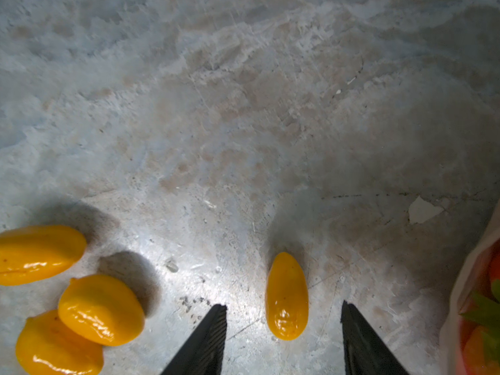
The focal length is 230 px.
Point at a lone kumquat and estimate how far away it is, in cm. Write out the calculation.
Position in the image: (286, 295)
Opposite edges: (265, 296), (308, 296)
Apparent span = 308 − 265 = 43 px
True span ≈ 2.1 cm
Depth = focal length × true span / apparent span = 230 × 2.1 / 43 = 11.2 cm
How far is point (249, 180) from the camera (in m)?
0.119
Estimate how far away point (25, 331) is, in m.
0.103
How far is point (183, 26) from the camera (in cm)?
10.6
